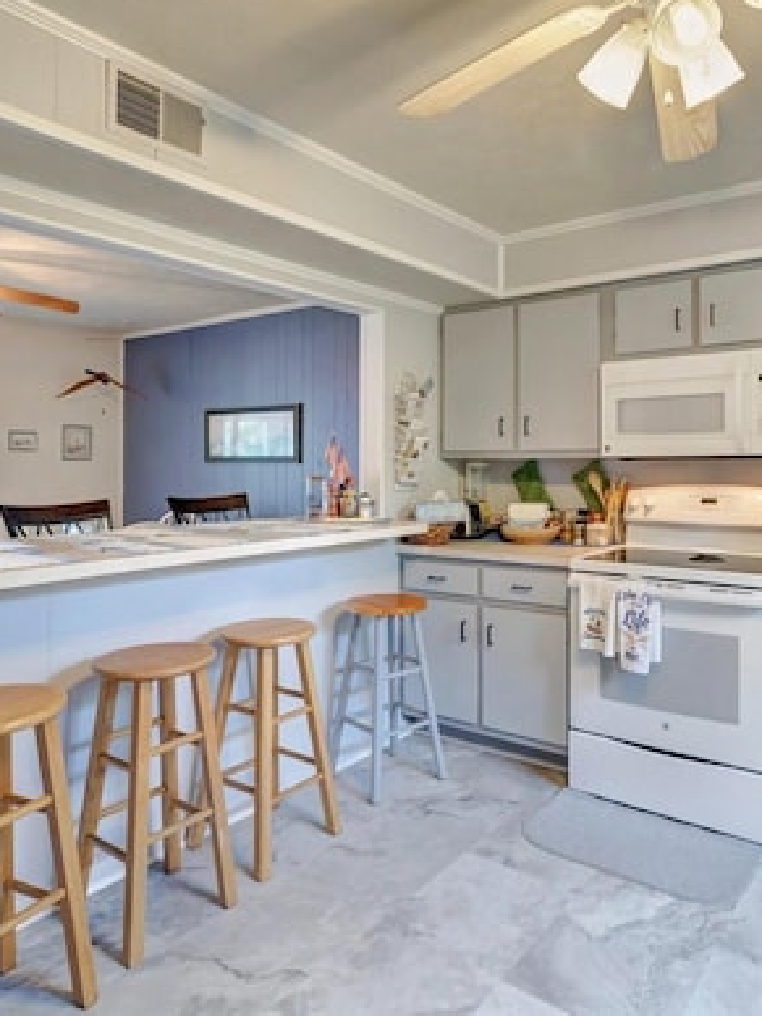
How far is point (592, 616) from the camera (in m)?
2.82
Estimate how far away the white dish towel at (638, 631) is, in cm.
270.7
